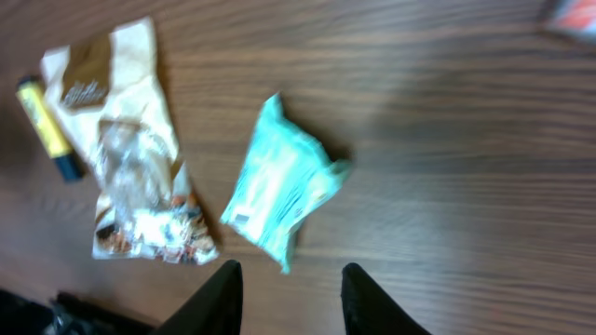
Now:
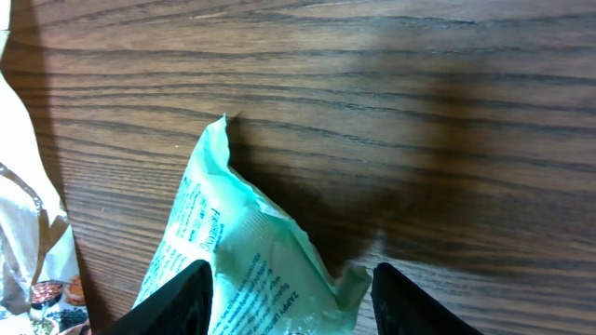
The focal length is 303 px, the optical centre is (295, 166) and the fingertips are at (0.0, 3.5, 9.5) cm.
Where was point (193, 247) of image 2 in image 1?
[264, 162]
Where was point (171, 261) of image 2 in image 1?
[253, 171]
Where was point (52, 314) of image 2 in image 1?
[182, 212]
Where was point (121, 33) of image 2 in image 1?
[213, 54]
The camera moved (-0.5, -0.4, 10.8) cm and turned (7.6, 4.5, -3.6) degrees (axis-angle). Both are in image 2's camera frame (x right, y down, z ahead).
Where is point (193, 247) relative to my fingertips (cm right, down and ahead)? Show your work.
Same point in image 1: (264, 162)
Lens distortion: small
Corrected for the turn = (264, 162) rotated by (-7.6, -4.5, 3.6) degrees = (238, 200)
Parallax in y = 200 - 247 = -47 px
Pixels from centre = 200 - 166 = 34 px
Depth = (focal length * move down - pixels from centre * move ahead) / parallax = (303 * (-0.4) - 34 * 10.8) / (-47) = (-121.2 - 367.2) / (-47) = -488.4 / (-47) = 10.4 cm
Right of the camera = (x - centre x) * depth / focal length = (193 - 295) * 10.4 / 303 = -3.5 cm
Down from the camera = (y - centre y) * depth / focal length = (247 - 166) * 10.4 / 303 = 2.8 cm
Offset = (right, down, depth) - fingertips = (-3.5, 2.8, 10.4) - (0.0, 3.5, 9.5) = (-3.5, -0.7, 0.9) cm
Is that point where the fingertips would close? maybe
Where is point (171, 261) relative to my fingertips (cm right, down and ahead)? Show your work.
Same point in image 1: (253, 171)
Lens distortion: small
Corrected for the turn = (253, 171) rotated by (-7.6, -4.5, 3.6) degrees = (226, 208)
Parallax in x = 226 - 171 = 55 px
Pixels from centre = 226 - 295 = -69 px
Depth = (focal length * move right - pixels from centre * move ahead) / parallax = (303 * (-0.5) - (-69) * 10.8) / 55 = (-151.5 - (-745.2)) / 55 = 593.7 / 55 = 10.8 cm
Right of the camera = (x - centre x) * depth / focal length = (171 - 295) * 10.8 / 303 = -4.4 cm
Down from the camera = (y - centre y) * depth / focal length = (261 - 166) * 10.8 / 303 = 3.4 cm
Offset = (right, down, depth) - fingertips = (-4.4, 3.4, 10.8) - (0.0, 3.5, 9.5) = (-4.4, -0.1, 1.3) cm
Is that point where the fingertips would close? maybe
